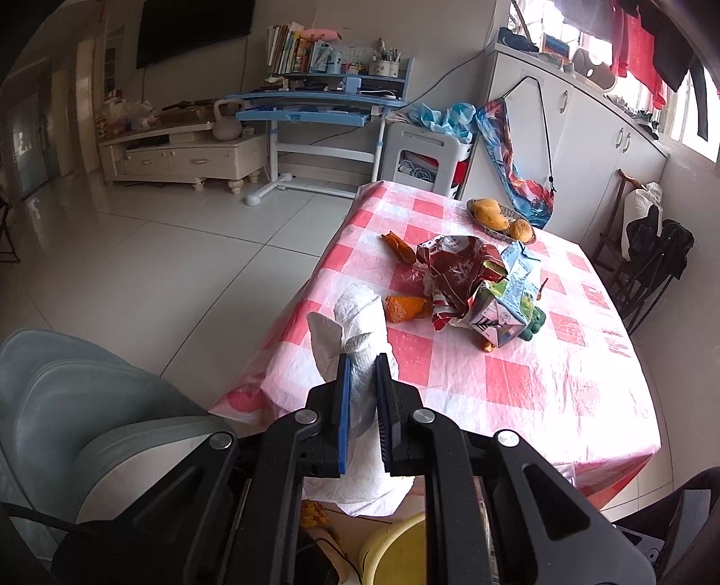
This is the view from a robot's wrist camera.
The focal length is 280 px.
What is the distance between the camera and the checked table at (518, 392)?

0.21 m

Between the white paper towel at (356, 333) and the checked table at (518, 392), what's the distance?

0.19 m

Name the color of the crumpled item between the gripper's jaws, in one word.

White

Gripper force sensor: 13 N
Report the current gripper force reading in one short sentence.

The gripper force reading is 13 N.

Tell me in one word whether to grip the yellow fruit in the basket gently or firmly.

Gently

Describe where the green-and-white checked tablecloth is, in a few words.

The checked tablecloth is red and white.

